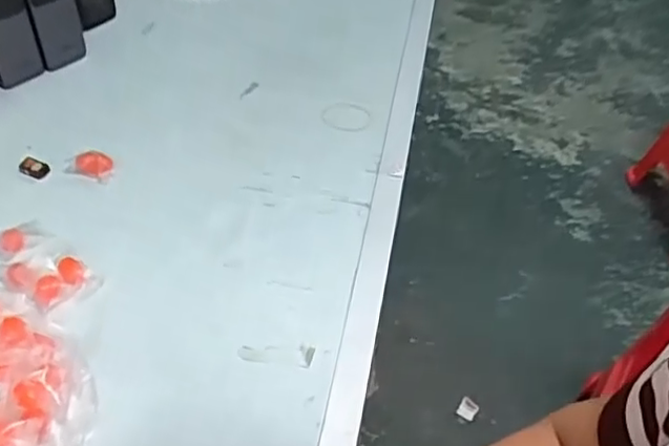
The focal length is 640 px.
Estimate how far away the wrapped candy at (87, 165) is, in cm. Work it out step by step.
Edges: (73, 159), (113, 171)
Real span ≈ 3.9 cm
Span in pixels = √((113 - 73)² + (171 - 159)²) = 42 px
Depth = focal length · real span / span in pixels = 640 · 3.9 / 42 = 59.4 cm
